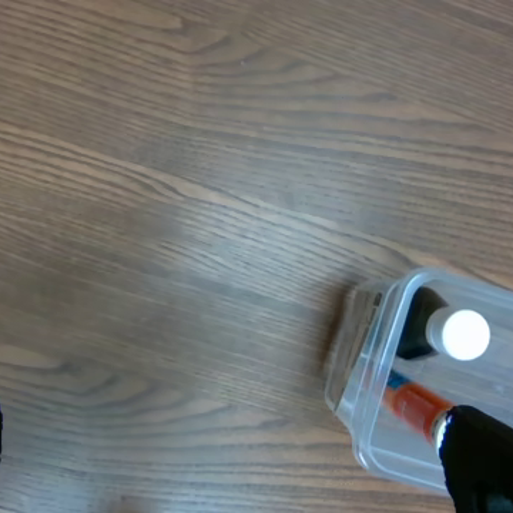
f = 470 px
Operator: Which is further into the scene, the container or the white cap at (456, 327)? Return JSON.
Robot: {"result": "container"}
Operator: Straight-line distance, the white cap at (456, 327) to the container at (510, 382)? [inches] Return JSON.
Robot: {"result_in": 7.2}
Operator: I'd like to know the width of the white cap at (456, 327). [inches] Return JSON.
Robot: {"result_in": 1.4}
